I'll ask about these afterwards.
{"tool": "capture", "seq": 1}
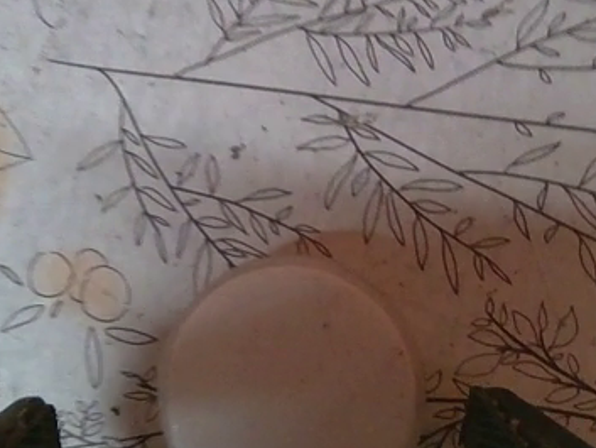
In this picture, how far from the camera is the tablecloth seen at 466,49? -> 0.110 m
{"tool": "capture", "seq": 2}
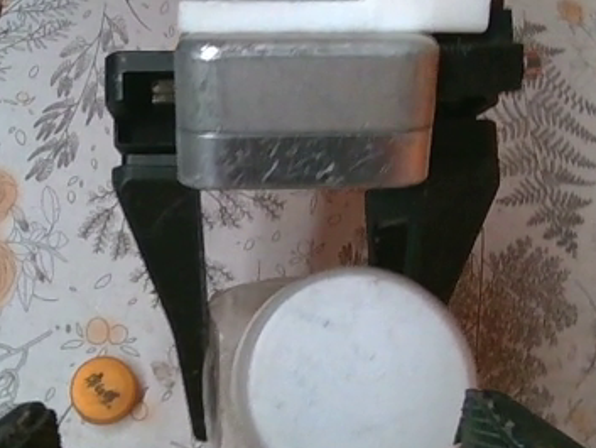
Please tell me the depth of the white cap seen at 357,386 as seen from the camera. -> 0.105 m
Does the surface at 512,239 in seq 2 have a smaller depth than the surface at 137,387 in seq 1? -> no
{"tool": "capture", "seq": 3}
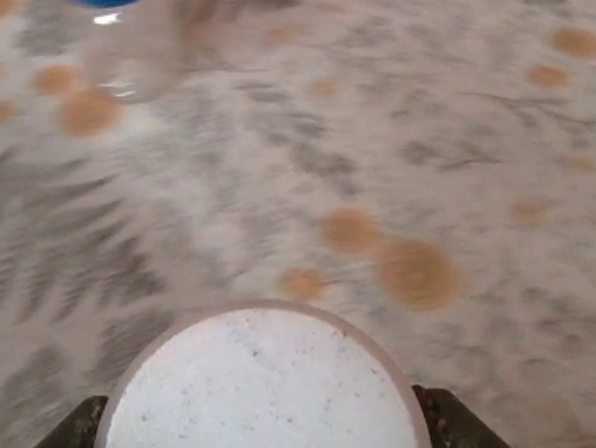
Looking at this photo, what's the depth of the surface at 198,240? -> 0.333 m
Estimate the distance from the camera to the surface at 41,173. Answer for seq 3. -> 0.360 m
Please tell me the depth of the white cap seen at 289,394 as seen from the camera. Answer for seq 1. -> 0.094 m
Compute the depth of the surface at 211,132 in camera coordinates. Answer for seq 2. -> 0.099 m
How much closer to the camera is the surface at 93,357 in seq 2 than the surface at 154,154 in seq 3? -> 0.062 m
